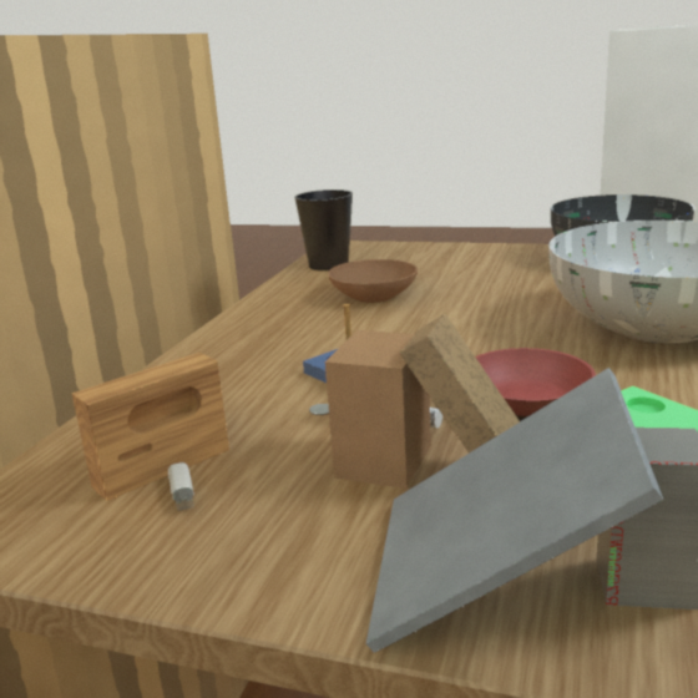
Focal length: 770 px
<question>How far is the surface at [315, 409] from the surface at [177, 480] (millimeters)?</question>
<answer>156</answer>
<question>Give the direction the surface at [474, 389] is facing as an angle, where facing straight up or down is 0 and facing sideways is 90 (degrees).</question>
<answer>56</answer>
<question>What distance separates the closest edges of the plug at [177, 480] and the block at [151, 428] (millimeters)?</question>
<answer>5</answer>
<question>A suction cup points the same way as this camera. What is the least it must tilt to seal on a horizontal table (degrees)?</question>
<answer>69</answer>
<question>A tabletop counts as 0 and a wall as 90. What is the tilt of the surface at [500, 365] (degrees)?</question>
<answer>52</answer>
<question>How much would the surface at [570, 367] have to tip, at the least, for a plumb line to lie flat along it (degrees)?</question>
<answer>33</answer>
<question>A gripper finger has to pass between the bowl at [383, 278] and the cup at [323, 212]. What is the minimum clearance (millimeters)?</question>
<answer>85</answer>
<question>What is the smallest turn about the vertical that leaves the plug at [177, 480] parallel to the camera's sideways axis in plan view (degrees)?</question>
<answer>73</answer>
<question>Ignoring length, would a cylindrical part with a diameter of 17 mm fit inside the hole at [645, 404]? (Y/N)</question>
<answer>Y.</answer>
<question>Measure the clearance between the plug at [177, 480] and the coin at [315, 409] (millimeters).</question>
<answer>128</answer>
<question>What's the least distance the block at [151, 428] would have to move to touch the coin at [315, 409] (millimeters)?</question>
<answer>85</answer>
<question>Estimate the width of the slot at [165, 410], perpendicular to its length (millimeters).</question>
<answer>25</answer>
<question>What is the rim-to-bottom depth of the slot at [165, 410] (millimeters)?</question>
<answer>17</answer>
